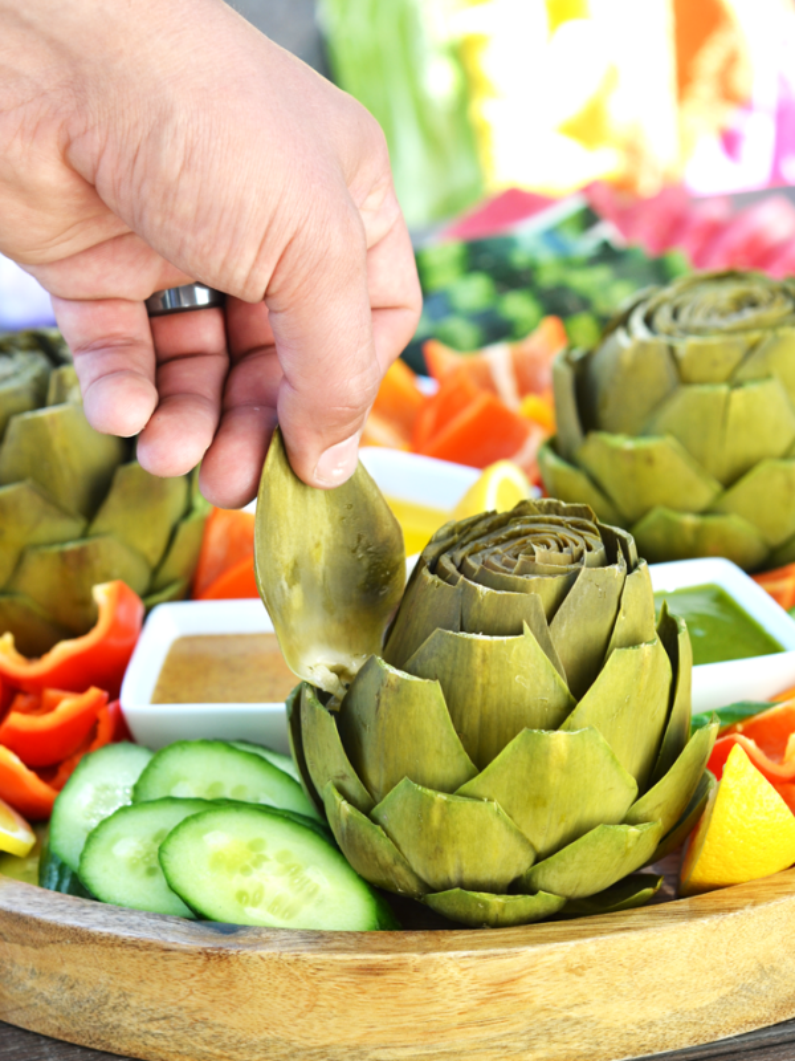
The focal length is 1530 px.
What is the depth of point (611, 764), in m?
0.337
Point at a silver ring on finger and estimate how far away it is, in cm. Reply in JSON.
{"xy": [183, 300], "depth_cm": 40.7}
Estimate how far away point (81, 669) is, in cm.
45.5
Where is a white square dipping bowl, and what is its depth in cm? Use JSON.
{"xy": [196, 715], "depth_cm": 42.3}
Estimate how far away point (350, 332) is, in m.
0.338
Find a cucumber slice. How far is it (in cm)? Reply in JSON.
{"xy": [266, 873], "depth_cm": 35.9}
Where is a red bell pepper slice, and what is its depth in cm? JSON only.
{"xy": [92, 743], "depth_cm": 43.8}
